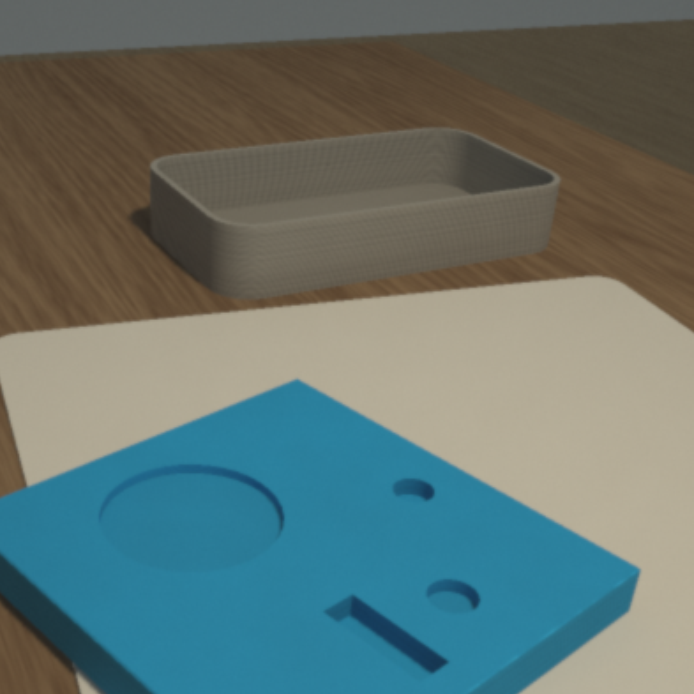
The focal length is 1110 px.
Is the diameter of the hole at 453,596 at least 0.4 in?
yes
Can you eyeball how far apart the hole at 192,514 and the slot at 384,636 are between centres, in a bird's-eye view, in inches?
2.8 in
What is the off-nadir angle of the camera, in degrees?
64°
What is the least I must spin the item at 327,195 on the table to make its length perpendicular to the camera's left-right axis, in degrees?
58°
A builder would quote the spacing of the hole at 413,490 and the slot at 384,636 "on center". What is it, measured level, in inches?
2.7 in
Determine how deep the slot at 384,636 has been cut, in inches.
0.3 in
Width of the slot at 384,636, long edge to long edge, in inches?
0.4 in
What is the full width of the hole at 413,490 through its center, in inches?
0.5 in
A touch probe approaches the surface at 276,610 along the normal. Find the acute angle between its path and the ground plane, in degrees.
90°
